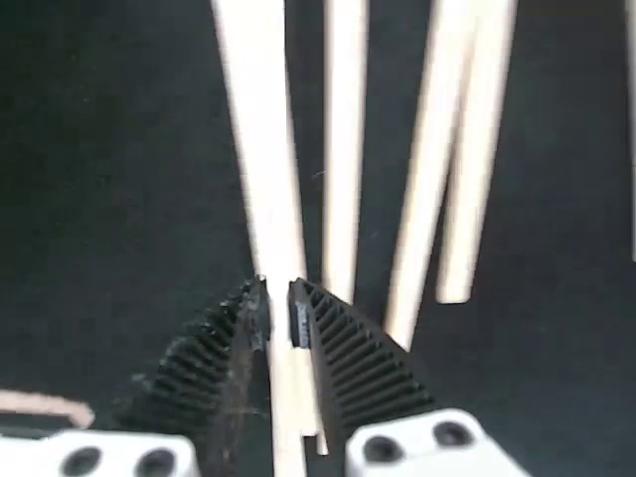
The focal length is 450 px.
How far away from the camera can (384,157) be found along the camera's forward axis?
125 millimetres

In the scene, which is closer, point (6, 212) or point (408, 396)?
point (408, 396)

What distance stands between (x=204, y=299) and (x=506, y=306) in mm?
94

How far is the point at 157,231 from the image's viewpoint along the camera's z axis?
0.407 ft

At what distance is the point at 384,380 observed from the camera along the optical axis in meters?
0.093

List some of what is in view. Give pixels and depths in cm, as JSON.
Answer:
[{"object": "wooden chopstick", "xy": [256, 169], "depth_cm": 12.3}]

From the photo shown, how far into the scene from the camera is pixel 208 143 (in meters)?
0.119

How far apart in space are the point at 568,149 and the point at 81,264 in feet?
0.462

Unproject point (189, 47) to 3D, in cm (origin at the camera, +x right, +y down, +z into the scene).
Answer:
(-3.5, -4.7, 11.1)

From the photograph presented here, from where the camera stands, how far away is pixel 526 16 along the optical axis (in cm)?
11.6

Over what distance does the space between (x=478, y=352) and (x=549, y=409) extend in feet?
0.126

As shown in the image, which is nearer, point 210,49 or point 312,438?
point 210,49

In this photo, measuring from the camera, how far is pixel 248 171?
0.123 meters

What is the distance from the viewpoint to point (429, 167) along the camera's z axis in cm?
12.8

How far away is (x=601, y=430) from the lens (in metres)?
0.164

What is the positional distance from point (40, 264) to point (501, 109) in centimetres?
13.4

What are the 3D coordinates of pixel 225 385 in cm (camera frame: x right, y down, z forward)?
(-2.2, 3.0, 9.2)
